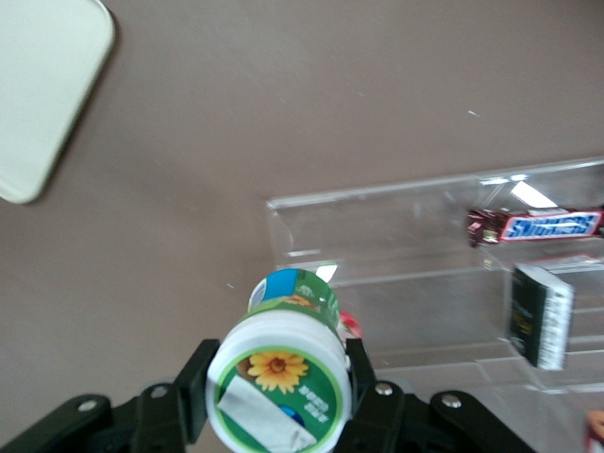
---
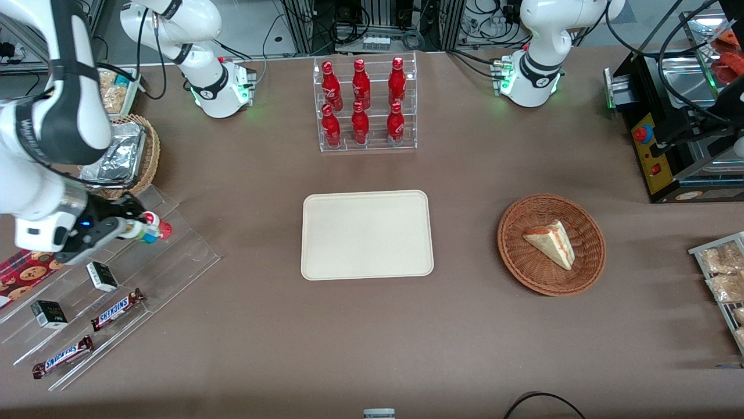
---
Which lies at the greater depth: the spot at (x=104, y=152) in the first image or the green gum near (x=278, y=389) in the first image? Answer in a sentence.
The spot at (x=104, y=152) in the first image is deeper.
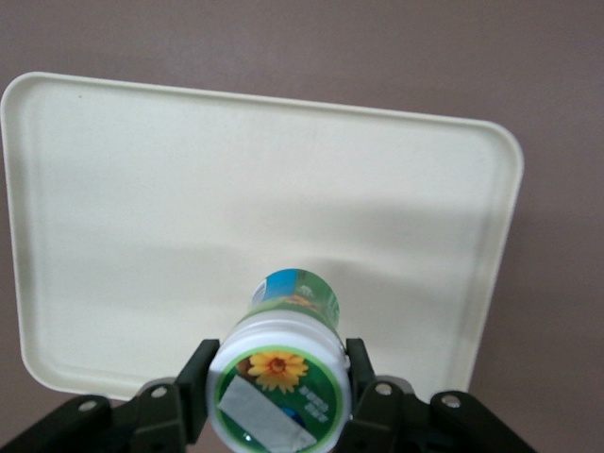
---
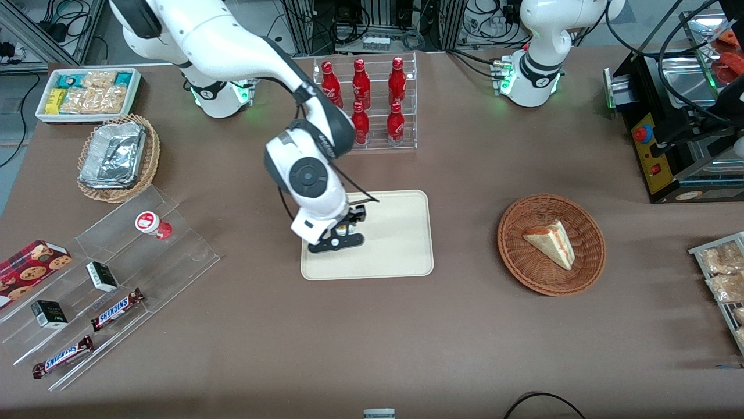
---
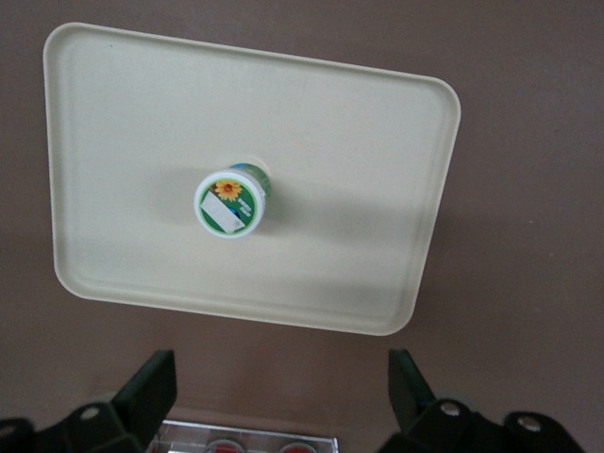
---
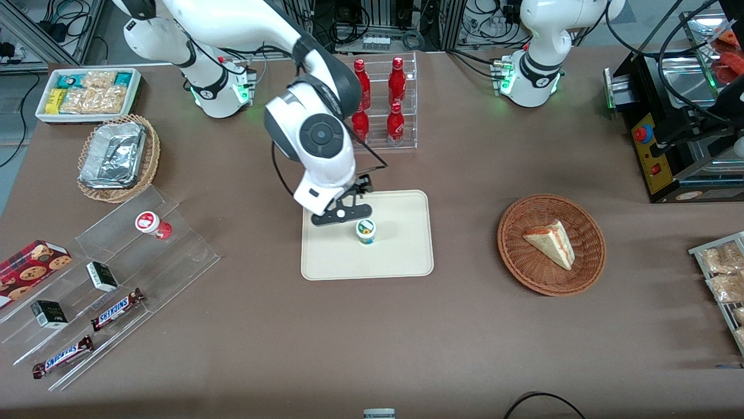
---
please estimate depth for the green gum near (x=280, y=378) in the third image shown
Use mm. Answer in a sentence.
I'd estimate 125 mm.
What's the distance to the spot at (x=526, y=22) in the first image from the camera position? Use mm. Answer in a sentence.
The camera is 376 mm from the spot at (x=526, y=22) in the first image.
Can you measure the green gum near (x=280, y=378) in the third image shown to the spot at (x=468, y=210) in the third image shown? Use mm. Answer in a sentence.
It's about 208 mm.
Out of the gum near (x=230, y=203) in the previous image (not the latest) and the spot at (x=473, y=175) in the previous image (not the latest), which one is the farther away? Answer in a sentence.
My answer is the spot at (x=473, y=175) in the previous image (not the latest).
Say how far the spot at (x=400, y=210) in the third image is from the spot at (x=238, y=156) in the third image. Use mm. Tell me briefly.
130 mm or so.
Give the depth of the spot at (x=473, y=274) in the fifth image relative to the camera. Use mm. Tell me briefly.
394 mm from the camera.
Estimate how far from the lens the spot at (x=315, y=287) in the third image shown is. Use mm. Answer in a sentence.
I'd say 187 mm.
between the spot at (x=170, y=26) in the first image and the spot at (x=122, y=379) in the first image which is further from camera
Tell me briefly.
The spot at (x=122, y=379) in the first image, by depth.
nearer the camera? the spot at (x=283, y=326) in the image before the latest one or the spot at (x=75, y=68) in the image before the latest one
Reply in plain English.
The spot at (x=75, y=68) in the image before the latest one, by the look of it.
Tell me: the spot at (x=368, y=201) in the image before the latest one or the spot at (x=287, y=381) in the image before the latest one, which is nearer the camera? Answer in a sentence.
The spot at (x=368, y=201) in the image before the latest one is closer to the camera.
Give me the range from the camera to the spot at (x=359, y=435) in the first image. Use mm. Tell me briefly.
Approximately 79 mm.
